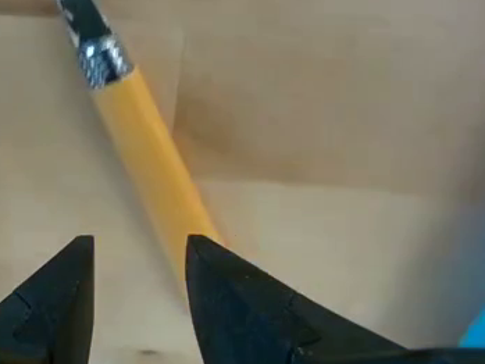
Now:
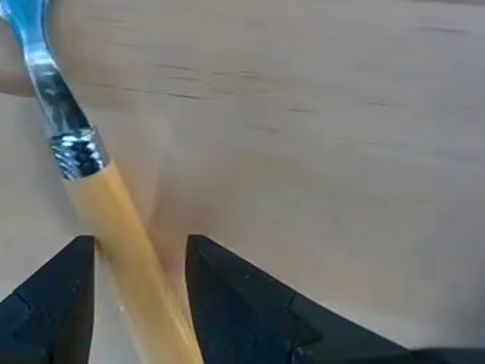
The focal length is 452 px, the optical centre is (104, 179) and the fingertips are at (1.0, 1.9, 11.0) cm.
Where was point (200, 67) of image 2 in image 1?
out of view
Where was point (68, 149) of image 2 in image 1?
[92, 58]
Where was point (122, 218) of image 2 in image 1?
[145, 127]
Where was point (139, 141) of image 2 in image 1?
[159, 48]
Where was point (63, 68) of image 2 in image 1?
out of view
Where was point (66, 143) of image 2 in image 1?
[90, 52]
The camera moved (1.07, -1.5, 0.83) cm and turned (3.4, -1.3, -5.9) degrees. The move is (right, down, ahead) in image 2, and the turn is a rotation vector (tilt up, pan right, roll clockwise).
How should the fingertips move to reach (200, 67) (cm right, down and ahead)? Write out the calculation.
In image 1: out of view, so can't triangulate
Depth by eye ≈ 9.2 cm
Right of the camera = (x - centre x) * depth / focal length = (200 - 104) * 9.2 / 452 = 2.0 cm
Down from the camera = (y - centre y) * depth / focal length = (67 - 179) * 9.2 / 452 = -2.3 cm
From the fingertips = (right, down, depth) - fingertips = (2.0, -2.3, 9.2) - (1.0, 1.9, 11.0) = (1.0, -4.2, -1.8) cm
Is that point where the fingertips would close? no
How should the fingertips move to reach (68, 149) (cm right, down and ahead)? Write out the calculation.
In image 1: (92, 58)
Lens distortion: small
Corrected for the turn = (92, 58) rotated by (-3.4, 1.3, 5.9) degrees = (113, 86)
Parallax in y = 86 - 149 = -63 px
Pixels from centre = 86 - 179 = -93 px
Depth = (focal length * move down - pixels from centre * move ahead) / parallax = (452 * (-1.5) - (-93) * 0.83) / (-63) = (-678 - (-77.19)) / (-63) = -600.81 / (-63) = 9.5 cm
Right of the camera = (x - centre x) * depth / focal length = (68 - 104) * 9.5 / 452 = -0.8 cm
Down from the camera = (y - centre y) * depth / focal length = (149 - 179) * 9.5 / 452 = -0.6 cm
From the fingertips = (right, down, depth) - fingertips = (-0.8, -0.6, 9.5) - (1.0, 1.9, 11.0) = (-1.8, -2.5, -1.5) cm
Is that point where the fingertips would close? no
